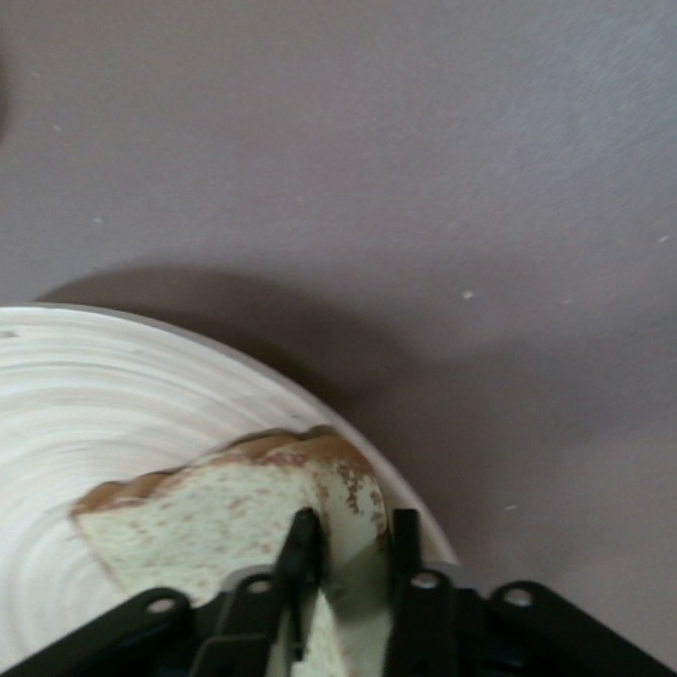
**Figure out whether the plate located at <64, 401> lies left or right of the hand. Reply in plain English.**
The plate located at <64, 401> lies to the gripper's left.

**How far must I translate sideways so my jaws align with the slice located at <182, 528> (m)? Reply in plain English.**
To line the gripper up with the slice located at <182, 528>, it needs to move 0.059 m left.

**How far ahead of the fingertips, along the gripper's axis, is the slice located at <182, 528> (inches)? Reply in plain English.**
The gripper's remaining advance to be level with the slice located at <182, 528> is 0.8 in.

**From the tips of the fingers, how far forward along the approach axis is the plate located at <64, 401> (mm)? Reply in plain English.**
The approach depth from the fingertips to the plate located at <64, 401> is about 44 mm.

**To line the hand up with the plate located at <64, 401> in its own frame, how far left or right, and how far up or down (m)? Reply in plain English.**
Aligning the claw with the plate located at <64, 401> in the gripper frame takes 0.111 m left and 0.032 m up.

